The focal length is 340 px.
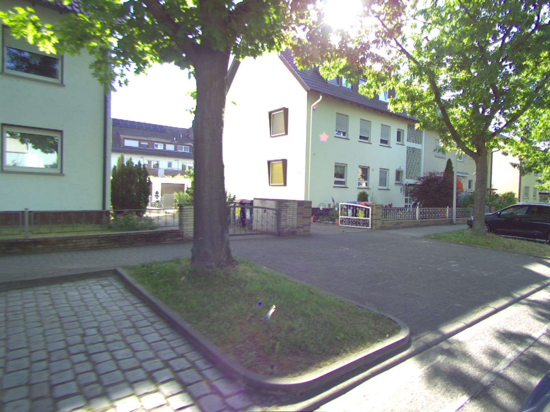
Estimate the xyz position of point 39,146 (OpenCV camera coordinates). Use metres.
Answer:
(-7.64, -1.85, 11.33)

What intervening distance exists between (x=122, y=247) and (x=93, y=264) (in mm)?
1747

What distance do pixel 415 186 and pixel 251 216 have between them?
1278 centimetres

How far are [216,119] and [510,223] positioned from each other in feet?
43.0

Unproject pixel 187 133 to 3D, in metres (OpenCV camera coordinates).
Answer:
(-15.01, -12.07, 59.55)

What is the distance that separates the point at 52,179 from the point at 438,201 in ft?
60.0

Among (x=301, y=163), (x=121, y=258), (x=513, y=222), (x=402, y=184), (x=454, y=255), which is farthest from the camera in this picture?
(x=402, y=184)

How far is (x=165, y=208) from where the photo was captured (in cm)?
865

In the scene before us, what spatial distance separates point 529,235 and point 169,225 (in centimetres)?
1296

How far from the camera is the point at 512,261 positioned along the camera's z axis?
27.6 ft

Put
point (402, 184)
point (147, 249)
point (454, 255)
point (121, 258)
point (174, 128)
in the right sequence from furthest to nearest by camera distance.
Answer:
point (174, 128) → point (402, 184) → point (454, 255) → point (147, 249) → point (121, 258)

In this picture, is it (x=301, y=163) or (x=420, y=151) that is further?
(x=420, y=151)

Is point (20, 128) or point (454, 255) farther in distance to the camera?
point (20, 128)

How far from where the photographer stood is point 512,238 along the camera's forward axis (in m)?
11.9

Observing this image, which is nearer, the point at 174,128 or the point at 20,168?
the point at 20,168

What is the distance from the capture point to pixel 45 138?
11.4m

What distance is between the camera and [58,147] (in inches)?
449

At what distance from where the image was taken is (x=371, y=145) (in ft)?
69.5

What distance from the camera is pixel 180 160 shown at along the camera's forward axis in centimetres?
5510

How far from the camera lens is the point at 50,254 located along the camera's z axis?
6.71 metres

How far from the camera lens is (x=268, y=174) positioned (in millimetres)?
20590

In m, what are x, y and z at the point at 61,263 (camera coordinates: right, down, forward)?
(-3.66, 0.96, 6.02)

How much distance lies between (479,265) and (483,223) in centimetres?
597
